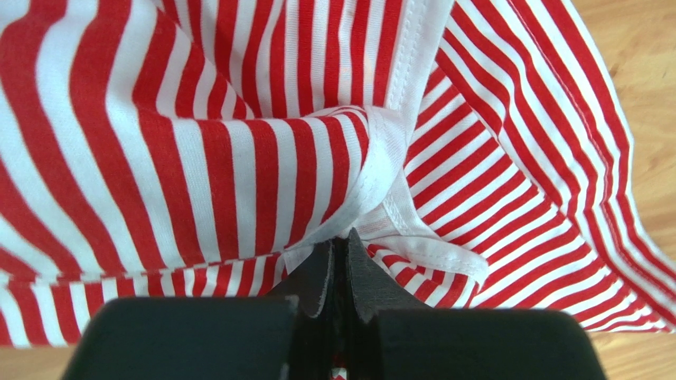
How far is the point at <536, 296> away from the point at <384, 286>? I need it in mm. Approx. 129 mm
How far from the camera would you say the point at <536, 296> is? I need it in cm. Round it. Approx. 17 cm
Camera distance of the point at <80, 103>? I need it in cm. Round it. Approx. 10 cm
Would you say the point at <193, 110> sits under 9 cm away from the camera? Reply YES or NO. NO
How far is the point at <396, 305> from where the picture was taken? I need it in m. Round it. Approx. 0.07 m
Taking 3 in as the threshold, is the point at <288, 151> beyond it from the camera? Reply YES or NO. YES
